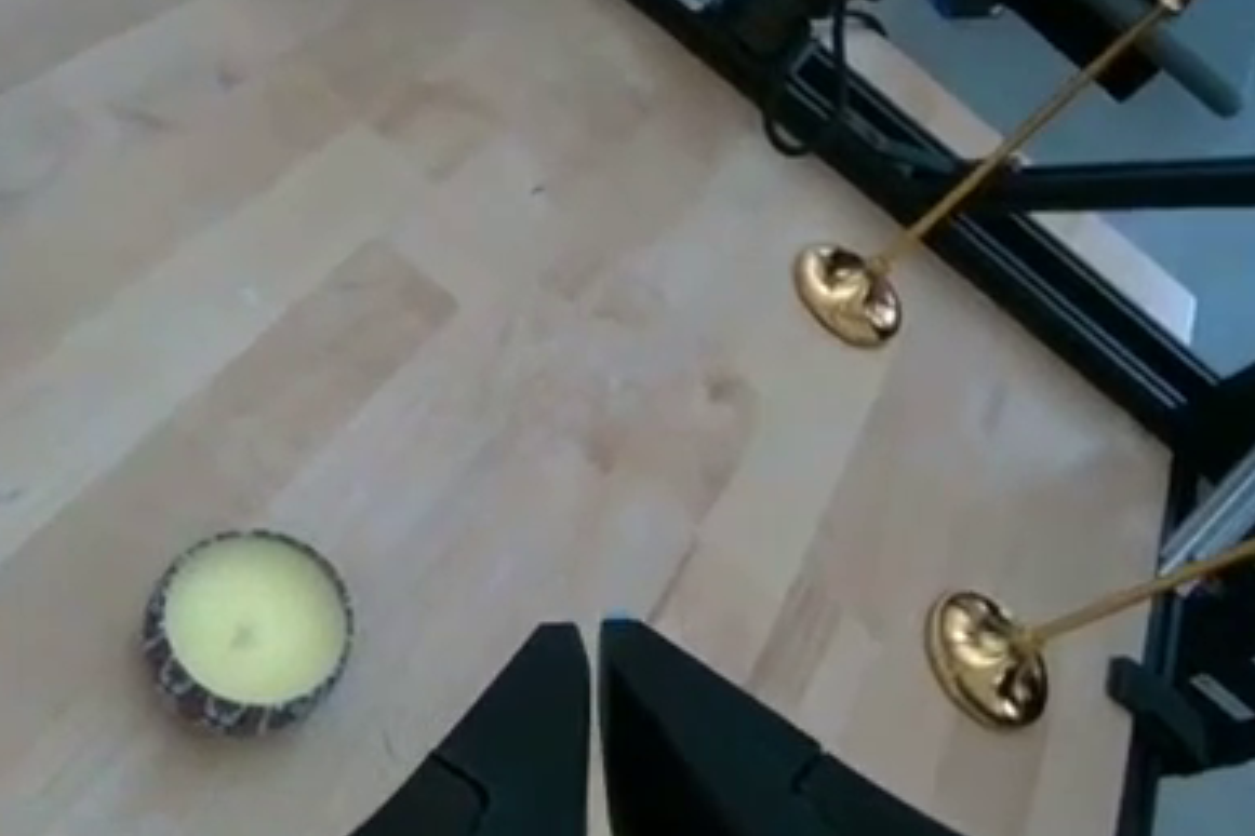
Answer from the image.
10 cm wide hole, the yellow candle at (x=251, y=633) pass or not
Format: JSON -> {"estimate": true}
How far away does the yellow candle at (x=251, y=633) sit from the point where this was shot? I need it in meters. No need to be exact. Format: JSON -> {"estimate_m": 0.32}
